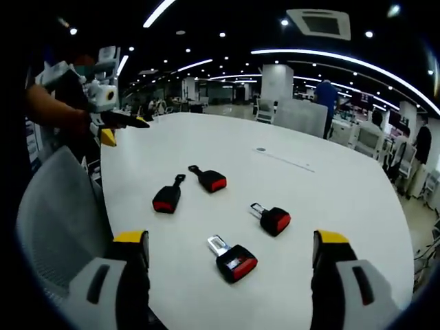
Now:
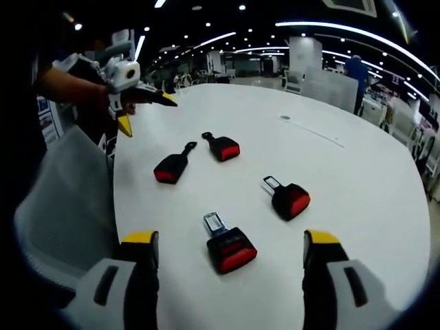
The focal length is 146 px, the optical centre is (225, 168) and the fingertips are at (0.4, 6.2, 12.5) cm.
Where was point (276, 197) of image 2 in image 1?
[263, 219]
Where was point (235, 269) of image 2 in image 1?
[242, 277]
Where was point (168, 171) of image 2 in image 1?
[166, 202]
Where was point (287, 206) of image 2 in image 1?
[273, 225]
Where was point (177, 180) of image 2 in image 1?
[174, 210]
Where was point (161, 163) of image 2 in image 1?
[158, 195]
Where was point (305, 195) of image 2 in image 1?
[286, 215]
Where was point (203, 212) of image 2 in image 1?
[204, 236]
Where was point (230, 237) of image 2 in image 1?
[234, 252]
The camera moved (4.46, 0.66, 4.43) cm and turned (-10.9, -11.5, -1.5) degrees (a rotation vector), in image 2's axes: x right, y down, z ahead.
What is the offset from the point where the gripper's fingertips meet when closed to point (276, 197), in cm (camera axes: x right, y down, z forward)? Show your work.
In image 1: (263, 219)
Lens distortion: small
Corrected for the turn = (263, 219) rotated by (10.9, 11.5, 1.5) degrees = (293, 193)
Parallax in x = 293 - 276 = 17 px
Pixels from centre = 293 - 225 = 68 px
Depth = (focal length · move right - pixels from centre · move ahead) / parallax = (146 · 4.46 - 68 · 4.43) / 17 = (651.16 - 301.24) / 17 = 349.92 / 17 = 20.6 cm
Right of the camera ≈ 7.7 cm
Down from the camera ≈ 4.3 cm
From the fingertips = (right, down, depth) - fingertips = (7.7, 4.3, 20.6) - (0.4, 6.2, 12.5) = (7.3, -1.9, 8.1) cm
Between the fingers? no
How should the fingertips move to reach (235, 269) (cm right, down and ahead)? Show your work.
In image 1: (242, 277)
Lens distortion: large, but it mostly cancels out here
Corrected for the turn = (242, 277) rotated by (10.9, 11.5, 1.5) degrees = (267, 243)
Parallax in x = 267 - 235 = 32 px
Pixels from centre = 267 - 225 = 42 px
Depth = (focal length · move right - pixels from centre · move ahead) / parallax = (146 · 4.46 - 42 · 4.43) / 32 = (651.16 - 186.06) / 32 = 465.1 / 32 = 14.5 cm
Right of the camera ≈ 1.2 cm
Down from the camera ≈ 12.1 cm
From the fingertips = (right, down, depth) - fingertips = (1.2, 12.1, 14.5) - (0.4, 6.2, 12.5) = (0.8, 5.9, 2.0) cm
Between the fingers? no
